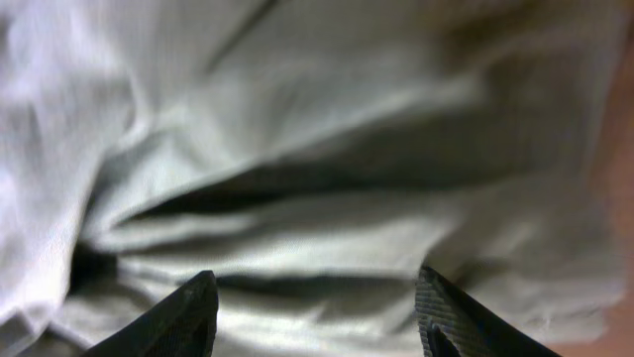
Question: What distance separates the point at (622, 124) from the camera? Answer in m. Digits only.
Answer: 0.091

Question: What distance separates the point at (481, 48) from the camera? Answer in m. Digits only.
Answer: 0.090

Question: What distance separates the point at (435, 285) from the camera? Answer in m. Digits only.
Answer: 0.081

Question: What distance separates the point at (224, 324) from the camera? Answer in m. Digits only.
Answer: 0.140

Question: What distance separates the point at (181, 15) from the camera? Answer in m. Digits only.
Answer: 0.095

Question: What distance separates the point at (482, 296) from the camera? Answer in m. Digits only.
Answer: 0.120

